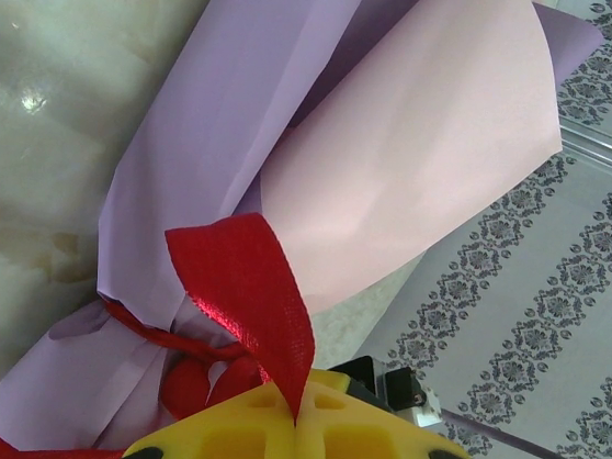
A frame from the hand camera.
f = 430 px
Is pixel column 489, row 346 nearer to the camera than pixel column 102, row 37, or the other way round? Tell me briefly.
That would be pixel column 102, row 37.
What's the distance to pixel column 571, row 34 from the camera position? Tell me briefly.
Depth: 6.4 in.
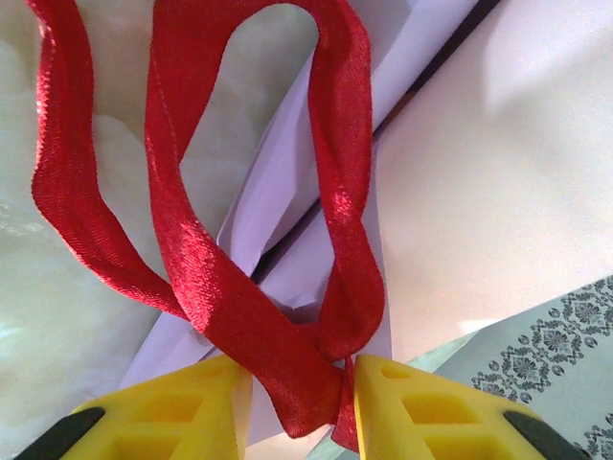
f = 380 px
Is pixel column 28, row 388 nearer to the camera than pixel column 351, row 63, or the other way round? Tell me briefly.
That would be pixel column 351, row 63.
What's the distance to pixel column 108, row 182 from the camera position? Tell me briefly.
Depth: 4.1 in.
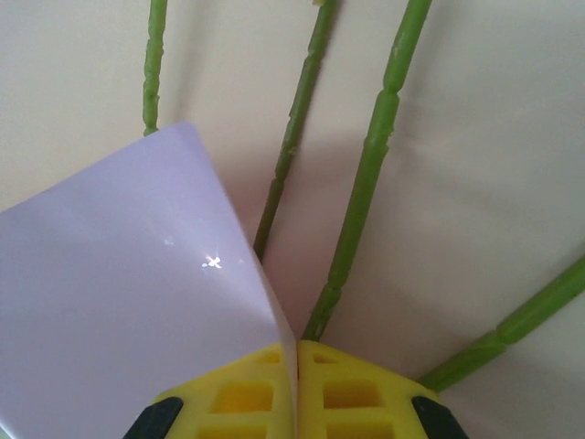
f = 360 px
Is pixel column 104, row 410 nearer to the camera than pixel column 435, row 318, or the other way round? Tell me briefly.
That would be pixel column 435, row 318.
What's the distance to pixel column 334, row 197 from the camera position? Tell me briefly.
Depth: 4.1 in.
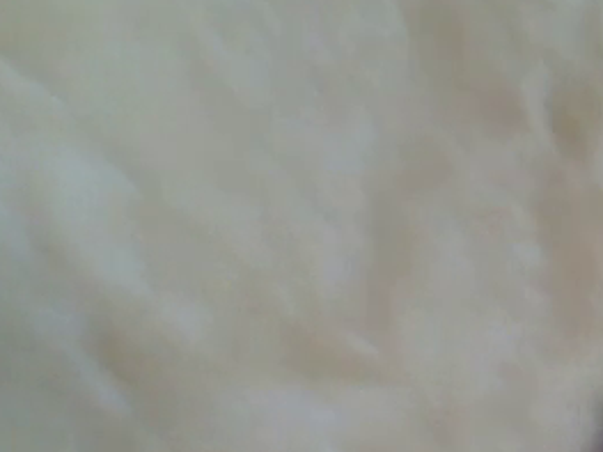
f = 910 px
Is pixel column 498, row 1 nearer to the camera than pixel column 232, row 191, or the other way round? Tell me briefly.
That would be pixel column 232, row 191.
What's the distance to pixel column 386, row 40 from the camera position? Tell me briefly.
Depth: 11.7 in.
